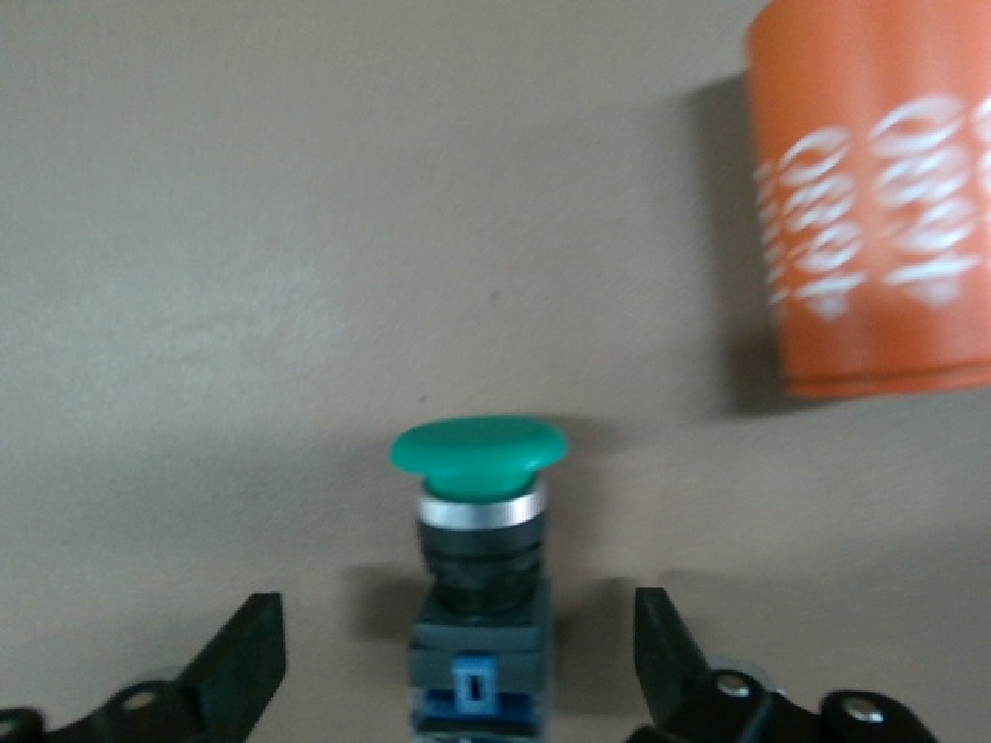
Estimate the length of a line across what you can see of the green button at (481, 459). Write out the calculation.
Real size ≈ 3.8 cm
Edge pixels: (392, 459), (559, 459)
Size in pixels = 559 - 392 = 167 px
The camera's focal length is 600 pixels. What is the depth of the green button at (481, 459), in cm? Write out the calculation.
Distance from the camera = focal length · real size / size in pixels = 600 · 3.8 / 167 = 13.7 cm
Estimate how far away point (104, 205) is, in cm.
16.6
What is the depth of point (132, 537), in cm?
17.0
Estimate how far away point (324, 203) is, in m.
0.159
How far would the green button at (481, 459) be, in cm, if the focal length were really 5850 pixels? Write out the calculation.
Distance from the camera = focal length · real size / size in pixels = 5850 · 3.8 / 167 = 133.1 cm
